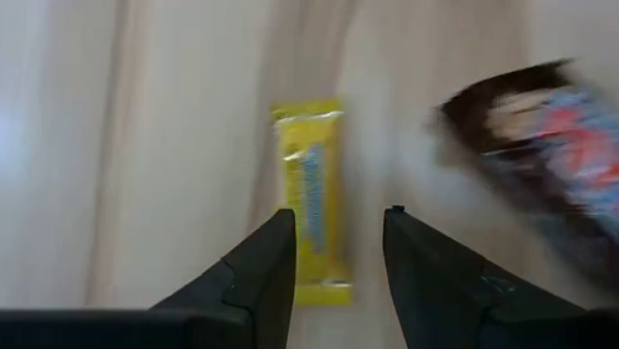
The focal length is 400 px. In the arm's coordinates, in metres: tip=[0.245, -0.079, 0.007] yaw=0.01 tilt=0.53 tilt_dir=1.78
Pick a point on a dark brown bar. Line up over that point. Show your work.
Dark brown bar: pixel (573, 178)
Where the gripper would land: (342, 225)
Offset right in the picture ≈ 0.059 m
Offset up in the picture ≈ 0.011 m
Picture right, in the arm's axes = (cos(yaw), sin(yaw)) = (cos(0.01), sin(0.01)) = (1.000, 0.010)
Picture up, in the arm's axes = (-sin(yaw), cos(yaw)) = (-0.010, 1.000)
Move = offset right · picture right + offset up · picture up = 0.059 · (1.000, 0.010) + 0.011 · (-0.010, 1.000) = (0.059, 0.012) m
Target = tip + move = (0.245, -0.079) + (0.059, 0.012) = (0.304, -0.067) m
Distance to move = √(0.059² + 0.012²) = 0.060 m
Lined up before the move (within 0.02 m)? 0.060 ≥ 0.02, so no
